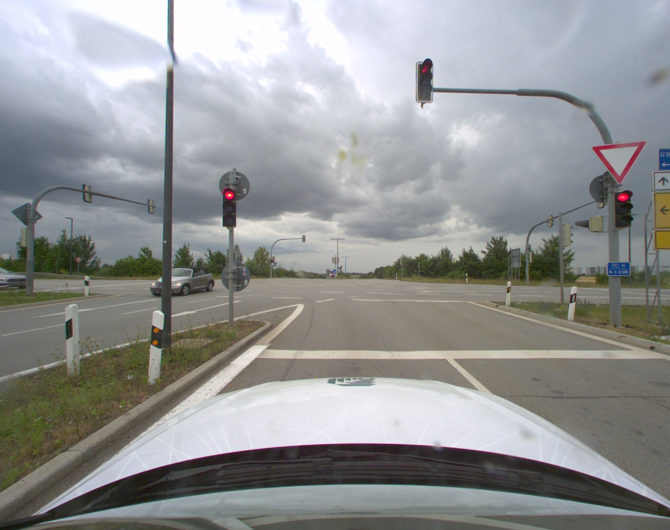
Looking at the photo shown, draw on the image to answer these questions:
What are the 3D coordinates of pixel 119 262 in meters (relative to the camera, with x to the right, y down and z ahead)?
(-28.27, -0.32, 39.44)

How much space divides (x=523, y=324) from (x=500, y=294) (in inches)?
413

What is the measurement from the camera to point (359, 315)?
959 cm

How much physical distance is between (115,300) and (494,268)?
41.6 metres

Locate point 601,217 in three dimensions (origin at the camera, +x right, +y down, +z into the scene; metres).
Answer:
(7.11, -1.23, 7.40)

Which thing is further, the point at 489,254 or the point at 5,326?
the point at 489,254

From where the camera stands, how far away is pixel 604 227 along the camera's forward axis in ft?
24.2

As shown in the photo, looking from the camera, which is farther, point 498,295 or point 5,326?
point 498,295

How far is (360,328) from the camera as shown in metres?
7.37

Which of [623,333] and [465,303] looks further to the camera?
[465,303]

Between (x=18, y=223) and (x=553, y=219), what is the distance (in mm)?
35233

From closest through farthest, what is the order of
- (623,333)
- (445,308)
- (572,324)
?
(623,333)
(572,324)
(445,308)

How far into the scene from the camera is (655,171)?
817 centimetres

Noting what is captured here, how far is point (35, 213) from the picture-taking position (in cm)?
1524

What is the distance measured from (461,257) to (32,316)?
45886 mm

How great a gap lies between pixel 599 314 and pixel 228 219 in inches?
454

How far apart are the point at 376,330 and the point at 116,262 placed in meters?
44.4

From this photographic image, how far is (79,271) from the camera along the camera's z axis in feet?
132

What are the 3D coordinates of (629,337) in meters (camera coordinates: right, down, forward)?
(6.09, 1.48, 5.67)

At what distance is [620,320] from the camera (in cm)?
776

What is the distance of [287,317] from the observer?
29.7ft

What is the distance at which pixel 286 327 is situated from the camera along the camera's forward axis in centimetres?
749

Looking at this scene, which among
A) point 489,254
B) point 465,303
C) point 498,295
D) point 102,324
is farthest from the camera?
point 489,254
